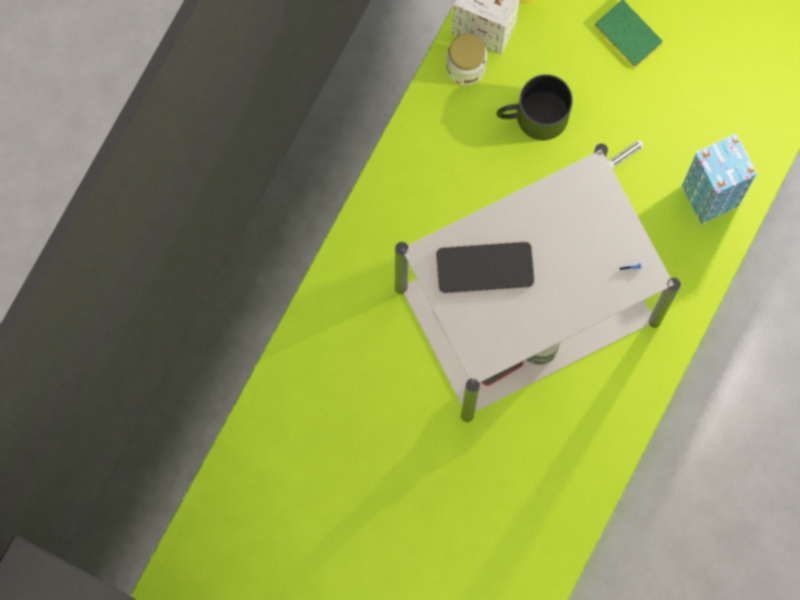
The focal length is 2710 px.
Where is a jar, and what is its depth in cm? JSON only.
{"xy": [466, 59], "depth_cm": 434.4}
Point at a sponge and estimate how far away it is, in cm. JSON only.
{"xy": [628, 34], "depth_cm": 442.7}
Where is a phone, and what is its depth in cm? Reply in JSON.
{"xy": [485, 267], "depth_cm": 406.4}
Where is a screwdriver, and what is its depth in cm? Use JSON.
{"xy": [625, 154], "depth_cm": 439.9}
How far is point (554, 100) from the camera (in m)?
4.427
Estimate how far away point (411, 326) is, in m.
4.357
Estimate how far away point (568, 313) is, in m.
4.059
